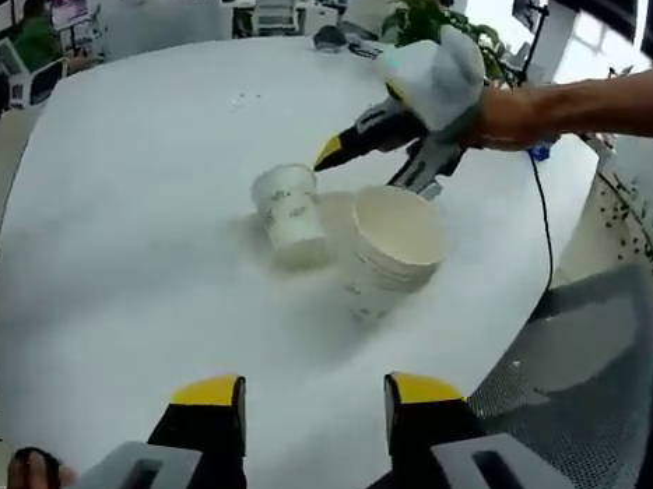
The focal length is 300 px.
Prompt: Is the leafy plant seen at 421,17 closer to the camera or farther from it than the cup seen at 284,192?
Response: farther

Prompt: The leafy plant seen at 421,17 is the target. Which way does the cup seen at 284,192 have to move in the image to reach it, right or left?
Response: right

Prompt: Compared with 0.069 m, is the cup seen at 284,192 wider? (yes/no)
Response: no

